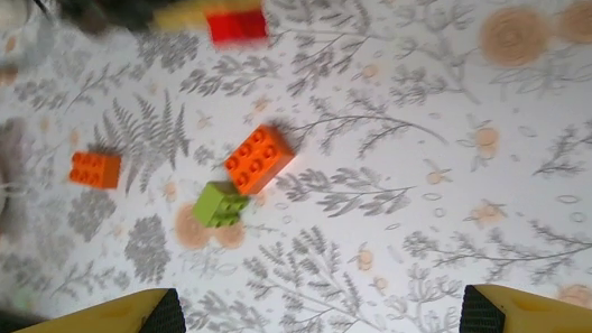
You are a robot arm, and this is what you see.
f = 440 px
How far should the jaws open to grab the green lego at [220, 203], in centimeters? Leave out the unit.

3.7

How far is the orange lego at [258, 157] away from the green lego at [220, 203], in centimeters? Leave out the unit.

4.5

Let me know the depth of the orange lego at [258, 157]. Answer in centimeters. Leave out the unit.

33.4

